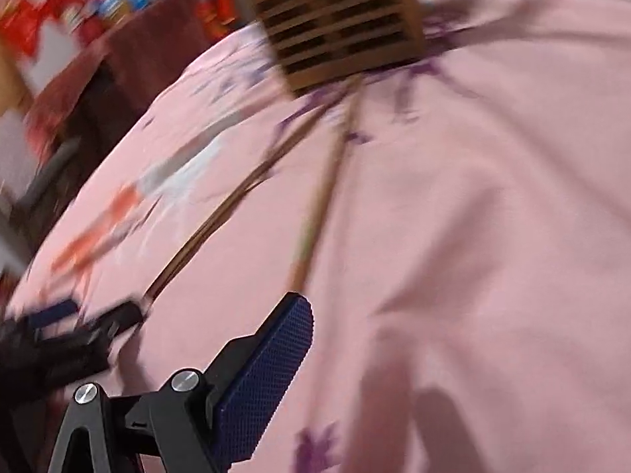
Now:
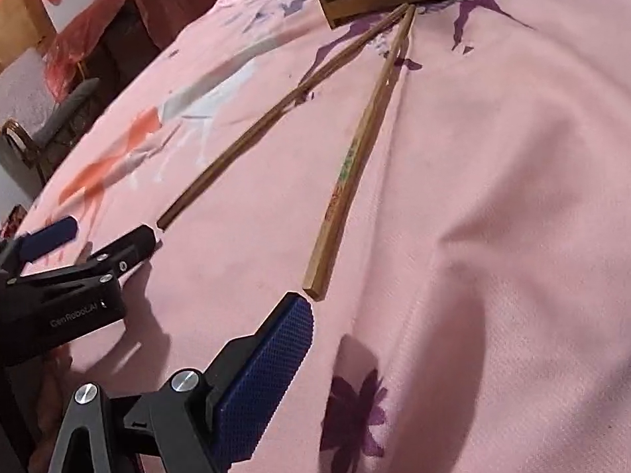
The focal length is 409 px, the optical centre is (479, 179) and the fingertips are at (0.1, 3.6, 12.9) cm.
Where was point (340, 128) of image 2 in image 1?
[298, 204]
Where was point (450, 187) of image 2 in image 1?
[390, 260]
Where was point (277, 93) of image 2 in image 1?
[244, 169]
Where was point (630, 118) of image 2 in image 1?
[554, 180]
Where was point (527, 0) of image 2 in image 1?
[467, 62]
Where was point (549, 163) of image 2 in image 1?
[474, 233]
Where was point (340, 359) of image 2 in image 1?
[302, 415]
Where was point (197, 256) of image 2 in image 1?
[181, 329]
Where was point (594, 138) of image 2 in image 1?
[520, 202]
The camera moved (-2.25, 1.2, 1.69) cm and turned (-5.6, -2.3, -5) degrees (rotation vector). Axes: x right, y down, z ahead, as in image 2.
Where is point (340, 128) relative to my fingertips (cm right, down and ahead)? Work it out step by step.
Match in image 1: (298, 204)
Lens distortion: too large to triangulate
Depth: about 21.0 cm
Right of the camera: about -7.5 cm
Down from the camera: about -2.8 cm
From the fingertips = (right, down, depth) - fingertips = (-7.5, -2.8, 21.0) - (0.1, 3.6, 12.9) = (-7.6, -6.4, 8.1) cm
Between the fingers? no
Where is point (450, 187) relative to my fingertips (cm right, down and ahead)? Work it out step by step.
Match in image 1: (390, 260)
Lens distortion: small
Without the rotation = (390, 260) rotated by (5.6, 2.3, 5) degrees = (403, 212)
Parallax in x = 403 - 450 = -47 px
Pixels from centre = 403 - 479 = -76 px
Depth = (focal length * move right - pixels from centre * move ahead) / parallax = (409 * (-2.25) - (-76) * 1.69) / (-47) = (-920.25 - (-128.44)) / (-47) = -791.81 / (-47) = 16.8 cm
Right of the camera = (x - centre x) * depth / focal length = (450 - 479) * 16.8 / 409 = -1.2 cm
Down from the camera = (y - centre y) * depth / focal length = (187 - 179) * 16.8 / 409 = 0.3 cm
From the fingertips = (right, down, depth) - fingertips = (-1.2, 0.3, 16.8) - (0.1, 3.6, 12.9) = (-1.3, -3.3, 3.9) cm
Between the fingers? no
